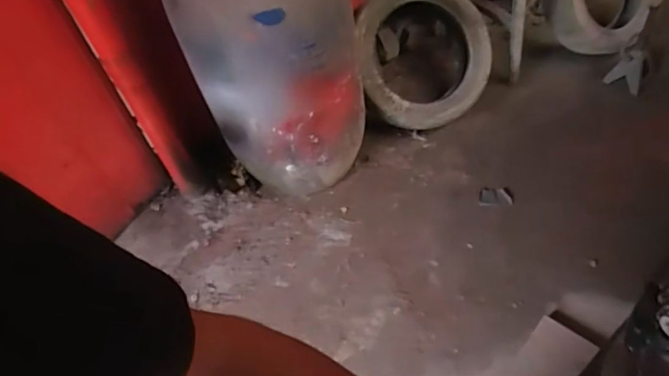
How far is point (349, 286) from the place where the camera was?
1.53 m

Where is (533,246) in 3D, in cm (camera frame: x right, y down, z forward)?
(65.6, 19.2, 154.4)

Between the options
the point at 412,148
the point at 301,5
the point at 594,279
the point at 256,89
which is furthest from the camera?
the point at 412,148

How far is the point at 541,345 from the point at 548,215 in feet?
1.65

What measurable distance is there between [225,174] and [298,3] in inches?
29.22

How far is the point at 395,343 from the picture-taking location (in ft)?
4.64

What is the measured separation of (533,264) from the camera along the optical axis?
150.0 cm

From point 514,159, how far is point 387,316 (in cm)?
77.6

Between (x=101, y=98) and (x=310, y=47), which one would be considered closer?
(x=310, y=47)

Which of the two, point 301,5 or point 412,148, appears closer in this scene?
point 301,5

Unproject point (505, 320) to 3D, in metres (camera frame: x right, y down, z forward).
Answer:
(0.488, 0.379, 1.348)

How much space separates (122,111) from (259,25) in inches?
24.86

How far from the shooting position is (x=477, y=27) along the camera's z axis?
1724mm

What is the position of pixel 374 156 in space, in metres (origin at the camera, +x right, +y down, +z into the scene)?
(0.152, -0.119, 1.802)

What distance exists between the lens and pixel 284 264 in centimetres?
160.6

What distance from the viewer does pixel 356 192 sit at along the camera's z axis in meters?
1.73

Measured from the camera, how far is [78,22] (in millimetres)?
1311

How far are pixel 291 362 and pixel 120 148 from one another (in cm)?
135.8

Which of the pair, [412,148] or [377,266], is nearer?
[377,266]

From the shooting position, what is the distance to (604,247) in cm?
150.3

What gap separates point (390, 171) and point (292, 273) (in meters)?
0.51

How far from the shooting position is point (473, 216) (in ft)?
5.28

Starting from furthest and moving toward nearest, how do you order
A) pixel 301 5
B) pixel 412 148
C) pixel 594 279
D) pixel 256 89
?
pixel 412 148 > pixel 594 279 > pixel 256 89 > pixel 301 5
